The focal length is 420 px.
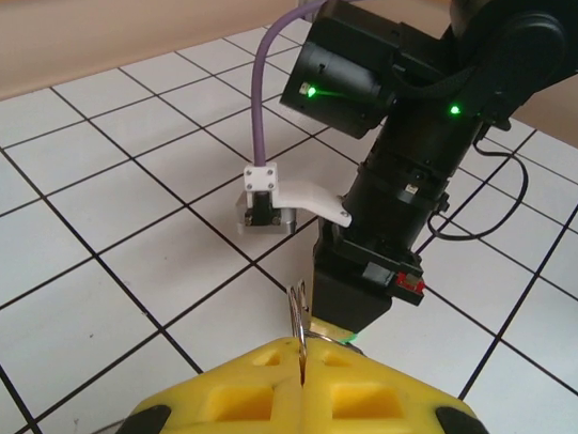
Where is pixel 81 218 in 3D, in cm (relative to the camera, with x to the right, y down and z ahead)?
(-20.0, 0.1, 40.7)

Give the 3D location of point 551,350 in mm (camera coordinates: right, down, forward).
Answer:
(226, 114, 360)

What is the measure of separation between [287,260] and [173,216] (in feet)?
0.405

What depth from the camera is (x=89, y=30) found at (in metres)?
0.589

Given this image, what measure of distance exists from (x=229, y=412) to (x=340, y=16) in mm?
210

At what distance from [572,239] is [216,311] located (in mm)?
392

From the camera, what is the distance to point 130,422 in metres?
0.062

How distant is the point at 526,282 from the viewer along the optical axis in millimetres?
410

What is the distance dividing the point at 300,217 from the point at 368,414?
1.209 feet

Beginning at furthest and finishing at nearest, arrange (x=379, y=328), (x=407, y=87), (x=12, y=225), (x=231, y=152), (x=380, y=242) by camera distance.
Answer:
(x=231, y=152)
(x=12, y=225)
(x=379, y=328)
(x=380, y=242)
(x=407, y=87)

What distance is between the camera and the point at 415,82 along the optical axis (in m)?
0.234

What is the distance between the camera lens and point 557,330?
374mm

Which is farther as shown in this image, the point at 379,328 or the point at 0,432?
the point at 379,328

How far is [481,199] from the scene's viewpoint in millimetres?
493

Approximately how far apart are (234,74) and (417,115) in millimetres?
460

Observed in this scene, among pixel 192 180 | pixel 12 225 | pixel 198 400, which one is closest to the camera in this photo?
pixel 198 400

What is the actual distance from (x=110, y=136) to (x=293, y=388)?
1.628ft

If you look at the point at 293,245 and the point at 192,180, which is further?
the point at 192,180

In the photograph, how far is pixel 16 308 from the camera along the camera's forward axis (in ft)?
1.098

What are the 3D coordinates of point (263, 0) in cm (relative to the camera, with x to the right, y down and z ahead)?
(-4.9, -41.2, 79.1)

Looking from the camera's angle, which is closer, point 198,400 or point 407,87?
point 198,400

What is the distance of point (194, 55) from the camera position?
673 millimetres

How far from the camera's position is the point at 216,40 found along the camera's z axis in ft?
2.369
